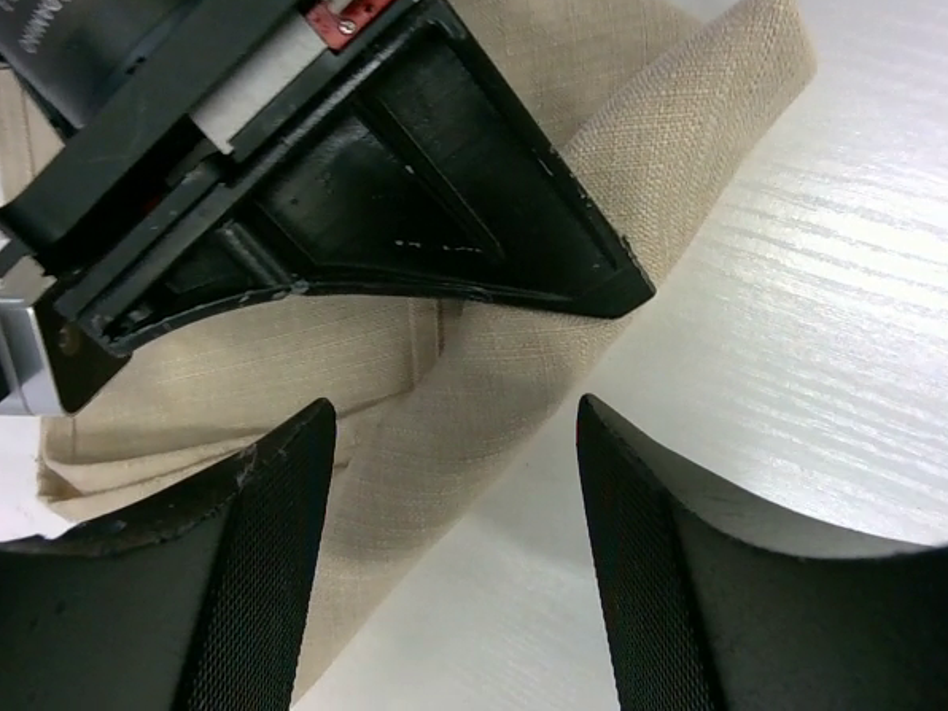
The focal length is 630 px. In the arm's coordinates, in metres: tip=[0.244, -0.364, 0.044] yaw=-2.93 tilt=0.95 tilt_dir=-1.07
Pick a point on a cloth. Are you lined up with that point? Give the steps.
Cloth: at (656, 99)
Going straight down, the gripper lands at: (479, 401)
Error right in the picture ≈ 0.047 m
Error up in the picture ≈ 0.072 m
Picture right, in the arm's axes = (cos(yaw), sin(yaw)) = (cos(-2.93), sin(-2.93)) = (-0.978, -0.210)
Picture up, in the arm's axes = (-sin(yaw), cos(yaw)) = (0.210, -0.978)
Move = error right · picture right + error up · picture up = 0.047 · (-0.978, -0.210) + 0.072 · (0.210, -0.978) = (-0.031, -0.080) m
Target = tip + move = (0.244, -0.364) + (-0.031, -0.080) = (0.213, -0.444) m
Distance to move = √((-0.031)² + (-0.080)²) = 0.086 m
Lined up (within 0.02 m)? 0.086 ≥ 0.02, so no
